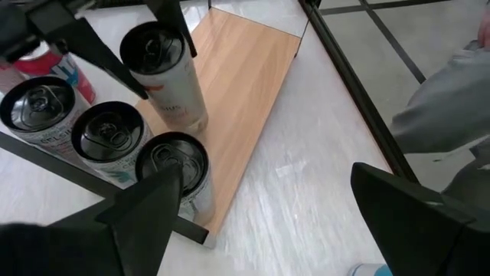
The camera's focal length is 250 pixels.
If you widened the canvas to add room next to the neighbour can at [174, 146] on the side away from the black-topped cylindrical can at [43, 106], which edge would you extend, right or left? Right
If the image were rotated 90 degrees counterclockwise, would the black-topped cylindrical can at [43, 106] be above or below the neighbour can at [174, 146]? Below
